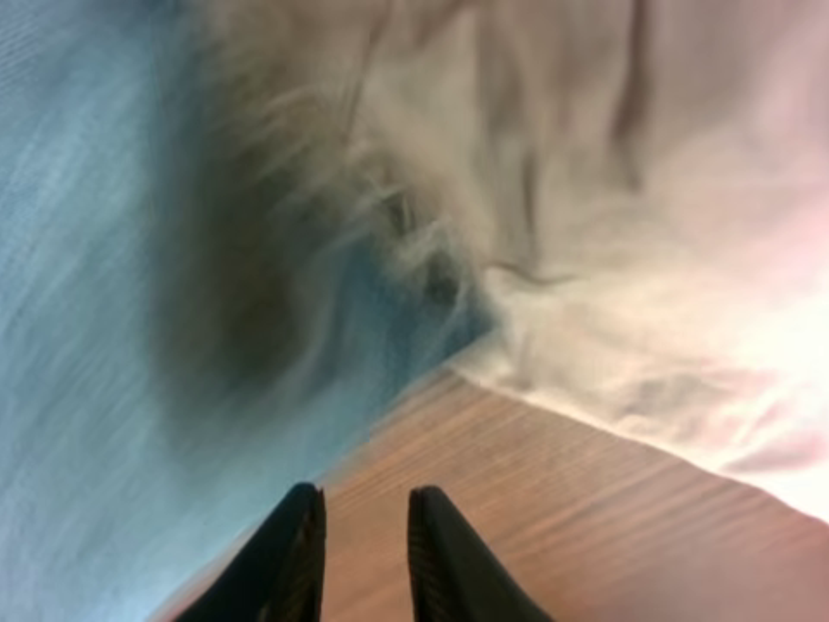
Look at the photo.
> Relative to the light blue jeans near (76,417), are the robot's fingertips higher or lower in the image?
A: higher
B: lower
B
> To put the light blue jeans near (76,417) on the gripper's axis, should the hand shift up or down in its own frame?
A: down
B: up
A
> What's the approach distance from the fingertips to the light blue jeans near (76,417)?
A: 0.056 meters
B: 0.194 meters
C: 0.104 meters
A
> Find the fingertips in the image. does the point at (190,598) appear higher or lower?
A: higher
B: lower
B
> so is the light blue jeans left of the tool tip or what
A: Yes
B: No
A
